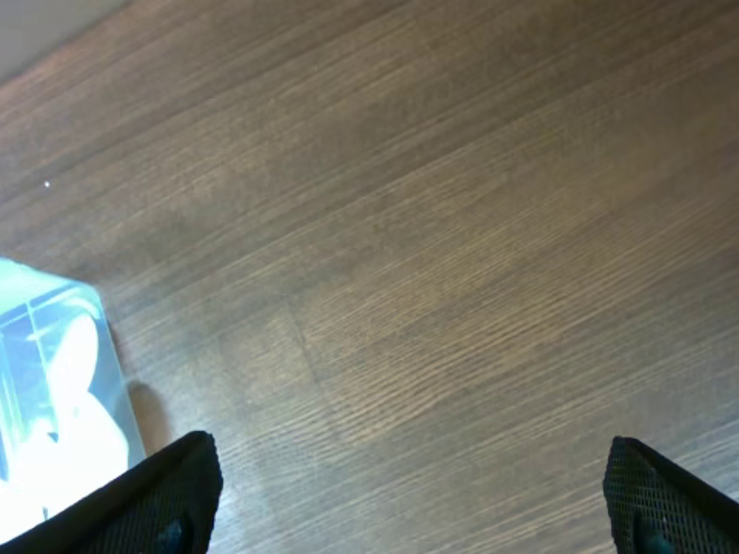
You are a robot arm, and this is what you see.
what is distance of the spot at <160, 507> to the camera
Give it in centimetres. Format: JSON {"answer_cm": 7.6}
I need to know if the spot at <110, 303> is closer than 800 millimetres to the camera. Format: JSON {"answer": true}
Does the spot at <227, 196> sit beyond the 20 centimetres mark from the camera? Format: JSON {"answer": true}
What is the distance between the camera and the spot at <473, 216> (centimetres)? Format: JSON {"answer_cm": 31.2}
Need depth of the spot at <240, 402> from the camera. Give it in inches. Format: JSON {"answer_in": 12.9}
